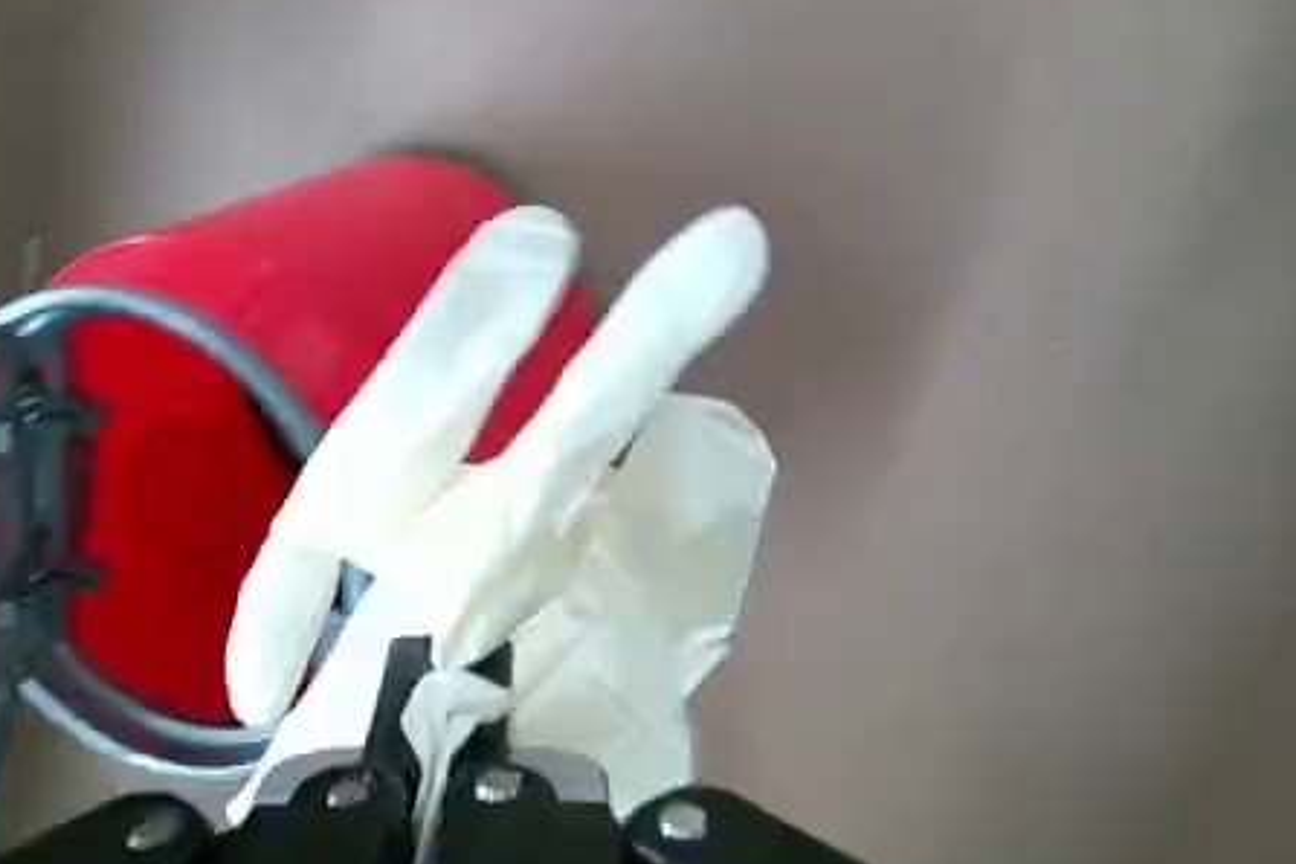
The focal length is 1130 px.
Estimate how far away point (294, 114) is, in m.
0.519
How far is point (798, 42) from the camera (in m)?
0.429
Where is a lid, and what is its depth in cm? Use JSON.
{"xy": [36, 407], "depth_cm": 35.3}
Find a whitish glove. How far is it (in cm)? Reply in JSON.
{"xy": [558, 549], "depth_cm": 15.2}
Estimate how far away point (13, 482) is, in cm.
34.9
